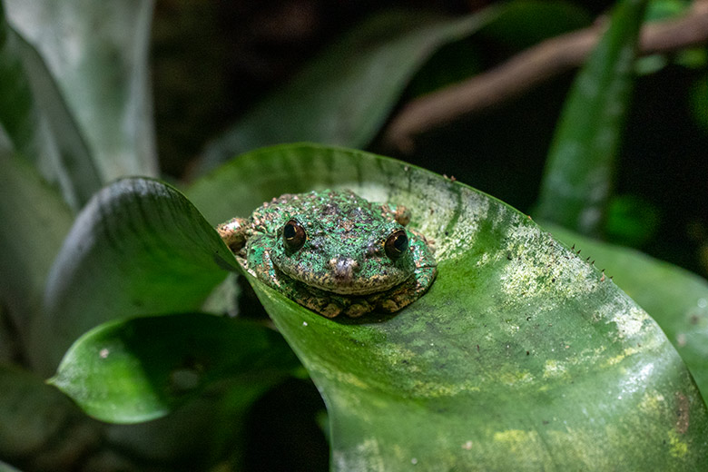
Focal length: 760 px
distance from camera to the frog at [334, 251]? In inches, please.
7.8 in
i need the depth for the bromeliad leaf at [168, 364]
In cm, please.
19.3 cm
